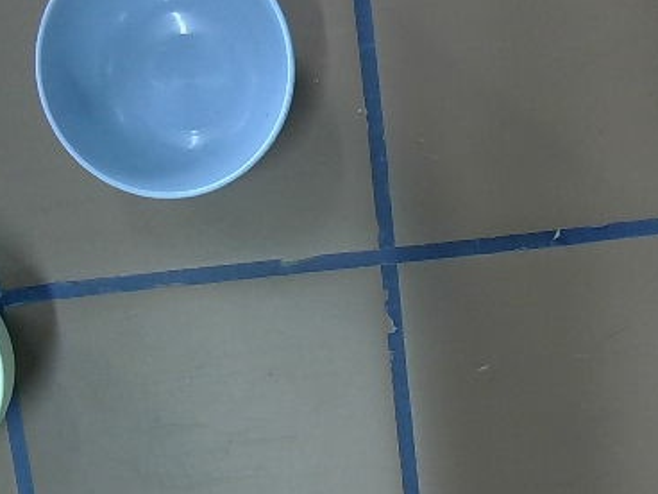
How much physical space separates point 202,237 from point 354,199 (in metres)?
0.094

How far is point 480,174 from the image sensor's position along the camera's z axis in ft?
1.615

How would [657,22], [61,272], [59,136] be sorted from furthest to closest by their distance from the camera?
[61,272] → [657,22] → [59,136]

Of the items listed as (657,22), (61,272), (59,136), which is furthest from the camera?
(61,272)

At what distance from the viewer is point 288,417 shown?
0.507m

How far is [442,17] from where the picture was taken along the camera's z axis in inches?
19.24

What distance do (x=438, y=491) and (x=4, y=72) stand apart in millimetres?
362

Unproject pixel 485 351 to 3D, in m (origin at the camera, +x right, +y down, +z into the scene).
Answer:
(0.095, 0.064, 0.497)

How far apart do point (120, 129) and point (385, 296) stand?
7.09 inches

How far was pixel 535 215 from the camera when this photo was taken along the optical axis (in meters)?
0.491

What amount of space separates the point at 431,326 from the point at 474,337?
27 mm

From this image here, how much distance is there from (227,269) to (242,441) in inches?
4.22

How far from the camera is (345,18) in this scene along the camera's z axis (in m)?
0.492

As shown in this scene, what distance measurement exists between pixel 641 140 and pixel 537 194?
67mm

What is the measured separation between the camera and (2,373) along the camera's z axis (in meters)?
0.462

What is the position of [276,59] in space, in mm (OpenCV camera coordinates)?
(-28, -99, 455)

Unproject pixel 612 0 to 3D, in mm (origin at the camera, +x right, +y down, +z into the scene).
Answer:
(163, -141, 482)

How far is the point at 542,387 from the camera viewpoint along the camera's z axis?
1.628 feet

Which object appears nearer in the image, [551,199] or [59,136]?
[59,136]

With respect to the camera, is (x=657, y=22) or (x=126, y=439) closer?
(x=657, y=22)

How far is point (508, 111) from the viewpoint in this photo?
19.25 inches

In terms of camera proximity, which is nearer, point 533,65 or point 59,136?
point 59,136

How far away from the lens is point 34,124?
509 millimetres
